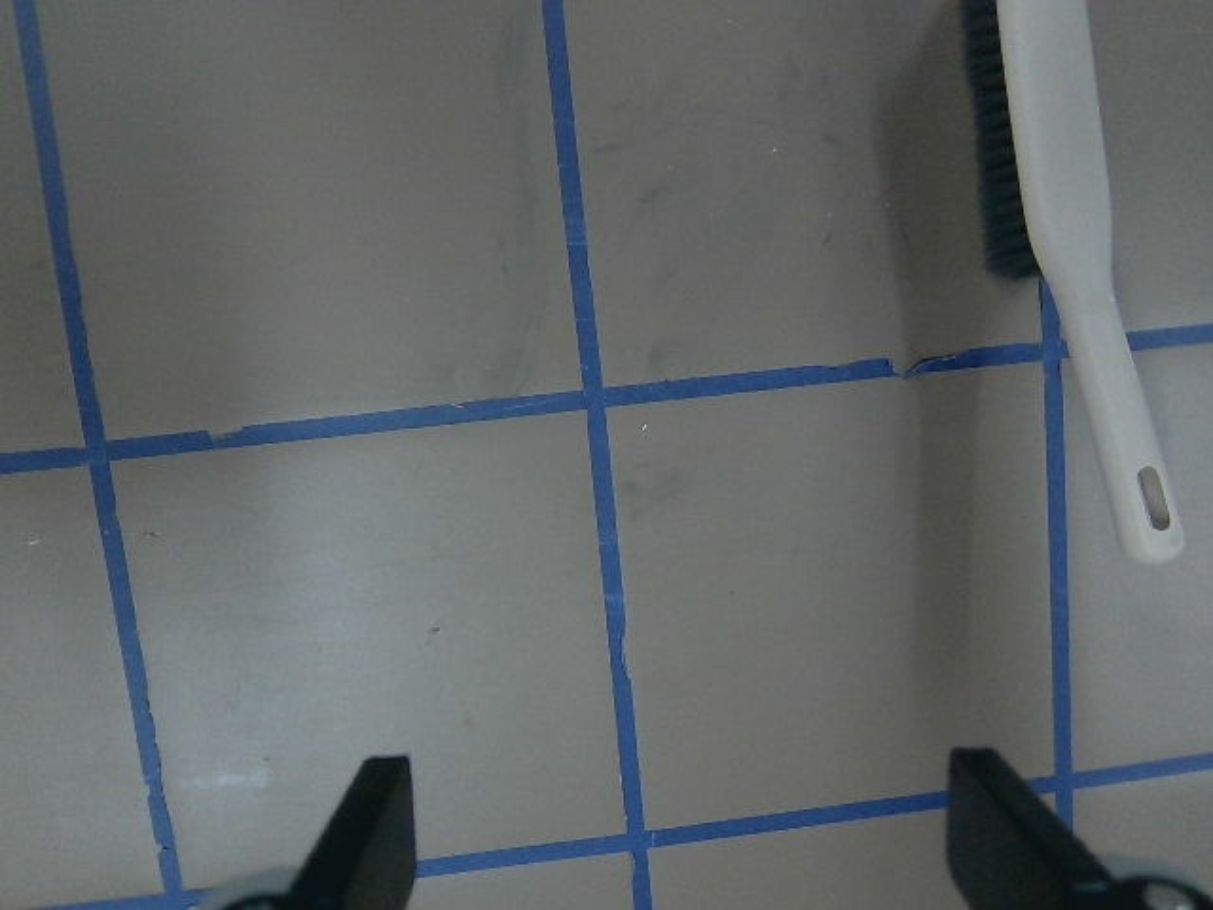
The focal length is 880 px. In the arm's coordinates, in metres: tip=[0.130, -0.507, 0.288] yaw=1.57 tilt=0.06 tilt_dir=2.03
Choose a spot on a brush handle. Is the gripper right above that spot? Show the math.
Brush handle: pixel (1047, 33)
Where the gripper would land: (604, 532)
Gap right in the image ~ 0.196 m
Gap up in the image ~ 0.224 m
Image right, in the arm's axes = (cos(yaw), sin(yaw)) = (cos(1.57), sin(1.57)) = (0.001, 1.000)
Image up, in the arm's axes = (-sin(yaw), cos(yaw)) = (-1.000, 0.001)
Move = gap right * image right + gap up * image up = 0.196 * (0.001, 1.000) + 0.224 * (-1.000, 0.001) = (-0.224, 0.196) m
New position = tip + move = (0.130, -0.507) + (-0.224, 0.196) = (-0.094, -0.311) m
Length of the move = sqrt((-0.224)**2 + 0.196**2) = 0.298 m
Lined up (within 0.02 m)? 0.298 >= 0.02, so no
